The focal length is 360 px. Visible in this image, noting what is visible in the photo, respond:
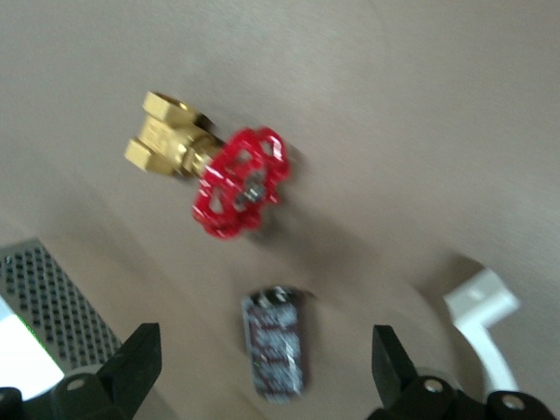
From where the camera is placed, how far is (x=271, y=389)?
0.170 metres

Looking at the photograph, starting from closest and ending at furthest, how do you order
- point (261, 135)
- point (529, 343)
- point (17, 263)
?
point (261, 135), point (529, 343), point (17, 263)

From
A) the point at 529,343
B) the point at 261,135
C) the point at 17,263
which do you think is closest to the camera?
the point at 261,135

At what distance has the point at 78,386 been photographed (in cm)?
10.5

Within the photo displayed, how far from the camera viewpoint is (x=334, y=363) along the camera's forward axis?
19.0 centimetres

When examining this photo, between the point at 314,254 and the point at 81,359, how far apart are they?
5.37 inches

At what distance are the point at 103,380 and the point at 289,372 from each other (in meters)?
0.083

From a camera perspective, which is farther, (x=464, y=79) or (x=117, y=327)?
(x=117, y=327)

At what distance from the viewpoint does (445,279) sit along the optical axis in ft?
0.556

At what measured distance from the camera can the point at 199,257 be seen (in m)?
0.196

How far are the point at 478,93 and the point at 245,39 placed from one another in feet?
0.356

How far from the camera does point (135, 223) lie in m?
0.201

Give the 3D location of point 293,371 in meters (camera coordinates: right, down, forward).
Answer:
(0.006, 0.075, 0.167)

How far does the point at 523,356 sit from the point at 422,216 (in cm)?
8.3

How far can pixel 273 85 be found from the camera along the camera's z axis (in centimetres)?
17.2

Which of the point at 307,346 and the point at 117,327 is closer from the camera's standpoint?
the point at 307,346

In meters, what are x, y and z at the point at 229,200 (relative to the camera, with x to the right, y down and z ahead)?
(-0.019, -0.004, 0.140)

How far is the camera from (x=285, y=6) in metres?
0.164

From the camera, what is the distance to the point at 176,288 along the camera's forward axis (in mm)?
202

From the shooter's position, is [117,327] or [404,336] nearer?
[404,336]

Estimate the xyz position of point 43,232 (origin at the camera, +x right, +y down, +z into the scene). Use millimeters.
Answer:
(-140, 13, 215)

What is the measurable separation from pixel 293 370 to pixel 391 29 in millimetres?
160

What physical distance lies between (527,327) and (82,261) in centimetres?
23.8
